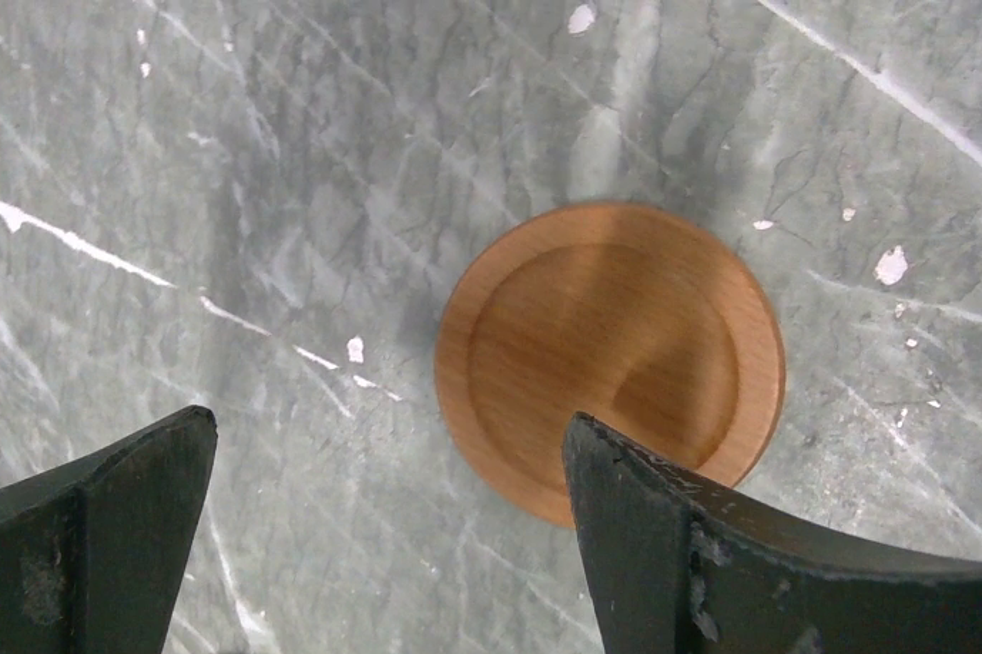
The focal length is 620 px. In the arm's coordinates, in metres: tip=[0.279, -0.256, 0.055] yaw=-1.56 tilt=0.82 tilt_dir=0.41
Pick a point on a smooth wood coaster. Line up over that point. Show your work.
Smooth wood coaster: at (610, 324)
Spot straight below the gripper: (438, 388)
Gap right in the image ≈ 0.048 m
Gap up in the image ≈ 0.021 m
Image right, in the arm's axes = (cos(yaw), sin(yaw)) = (cos(-1.56), sin(-1.56)) = (0.011, -1.000)
Image up, in the arm's axes = (-sin(yaw), cos(yaw)) = (1.000, 0.011)
Move = gap right × image right + gap up × image up = 0.048 × (0.011, -1.000) + 0.021 × (1.000, 0.011) = (0.022, -0.048) m
Target = tip + move = (0.279, -0.256) + (0.022, -0.048) = (0.301, -0.304) m
Length of the move = √(0.022² + (-0.048)²) = 0.053 m
Lined up already (within 0.02 m)? 0.053 ≥ 0.02, so no
